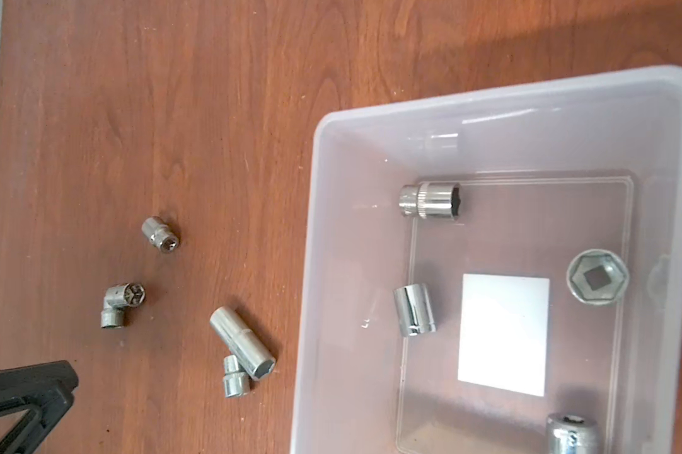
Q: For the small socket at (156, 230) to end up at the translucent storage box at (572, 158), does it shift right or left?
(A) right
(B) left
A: (A)
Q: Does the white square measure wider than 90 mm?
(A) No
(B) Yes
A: (A)
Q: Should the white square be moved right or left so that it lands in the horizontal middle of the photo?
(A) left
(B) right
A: (A)
